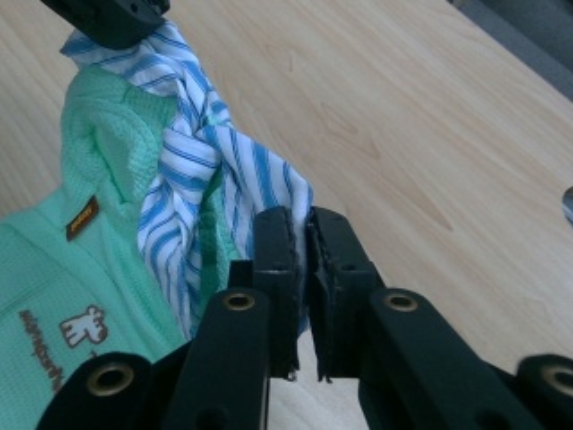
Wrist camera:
**Question:** Please identify which of point (421, 275) and point (357, 88) is nearest the camera.
**Answer:** point (421, 275)

**Question:** How far back from the lens is point (47, 199)? Answer in mm.
**Answer:** 233

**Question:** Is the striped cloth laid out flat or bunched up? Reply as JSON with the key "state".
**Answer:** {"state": "bunched up"}

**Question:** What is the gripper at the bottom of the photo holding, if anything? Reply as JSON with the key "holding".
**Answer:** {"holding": "blue and white striped cloth"}

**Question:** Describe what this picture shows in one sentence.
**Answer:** A black gripper pinches a blue and white striped cloth that lies over a mint green fabric item on a light wood surface, with another black object at the top left.

**Question:** Are the camera and point (538, 337) separated by more than 170 mm? (Y/N)
**Answer:** Y

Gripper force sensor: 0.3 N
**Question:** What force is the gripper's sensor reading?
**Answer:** 0.3 N

**Question:** Please tell me the depth of the small brown tag located at (83, 217) as seen from the camera. Answer in mm.
**Answer:** 227

